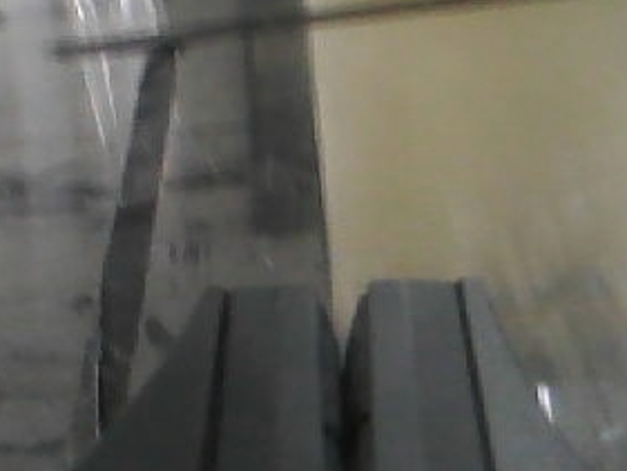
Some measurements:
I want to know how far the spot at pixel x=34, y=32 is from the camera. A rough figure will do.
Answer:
Approx. 0.53 meters
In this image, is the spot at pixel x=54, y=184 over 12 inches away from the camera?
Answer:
Yes
